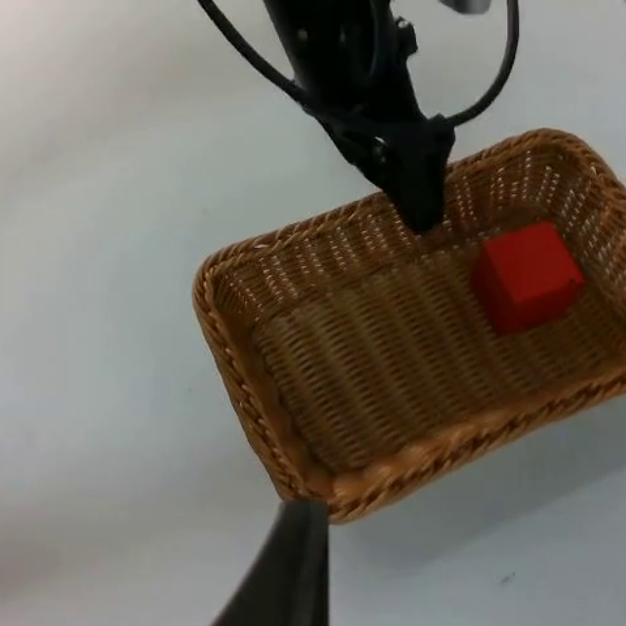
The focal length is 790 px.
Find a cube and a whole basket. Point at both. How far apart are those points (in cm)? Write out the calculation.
Cube: at (528, 277), depth: about 50.5 cm
Whole basket: at (330, 393), depth: about 52.8 cm
Offset in the image plane: about 14.6 cm
Depth offset = 52.8 - 50.5 = 2.3 cm
Total distance = sqrt(offset in the image plane^2 + depth offset^2) = sqrt(14.6^2 + 2.3^2) = 14.8 cm
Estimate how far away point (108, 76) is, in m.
0.670
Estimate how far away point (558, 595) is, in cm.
48.6
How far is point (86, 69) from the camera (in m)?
0.673
